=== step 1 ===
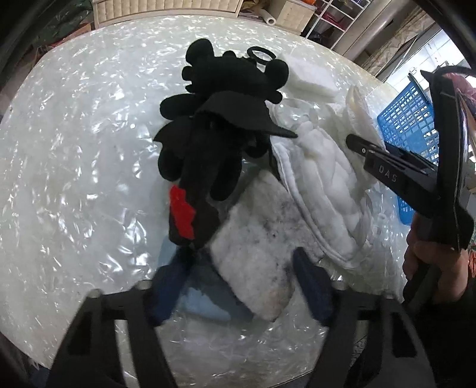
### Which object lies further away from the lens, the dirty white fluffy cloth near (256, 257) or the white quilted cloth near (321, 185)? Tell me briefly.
That would be the white quilted cloth.

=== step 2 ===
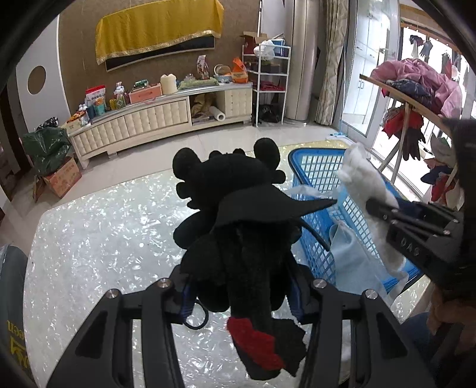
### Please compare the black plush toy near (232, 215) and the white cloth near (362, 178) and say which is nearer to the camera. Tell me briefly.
The nearer one is the black plush toy.

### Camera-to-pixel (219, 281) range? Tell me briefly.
8.8 centimeters, roughly.

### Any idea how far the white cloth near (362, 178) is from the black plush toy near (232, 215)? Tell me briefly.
~16.1 centimeters

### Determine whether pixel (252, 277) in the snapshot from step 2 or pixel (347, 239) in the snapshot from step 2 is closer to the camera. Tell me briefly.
That would be pixel (252, 277) in the snapshot from step 2.

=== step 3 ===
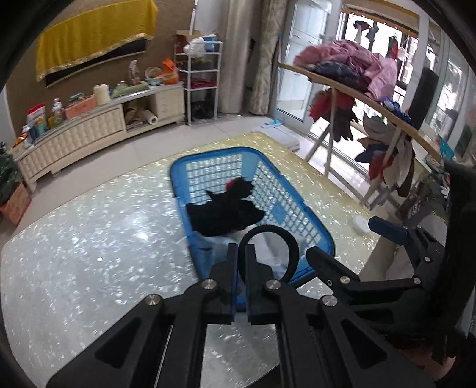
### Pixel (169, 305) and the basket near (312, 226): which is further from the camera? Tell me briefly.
My answer is the basket near (312, 226).

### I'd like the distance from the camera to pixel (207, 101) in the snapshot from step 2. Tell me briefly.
I'd say 162.4 centimeters.

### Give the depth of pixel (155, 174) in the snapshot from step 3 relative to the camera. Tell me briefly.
It's 47.2 centimeters away.

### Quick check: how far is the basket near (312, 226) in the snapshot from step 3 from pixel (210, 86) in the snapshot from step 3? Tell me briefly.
Approximately 172.7 centimeters.

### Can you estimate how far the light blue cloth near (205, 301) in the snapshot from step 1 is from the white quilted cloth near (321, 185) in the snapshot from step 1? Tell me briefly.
roughly 12.7 centimeters

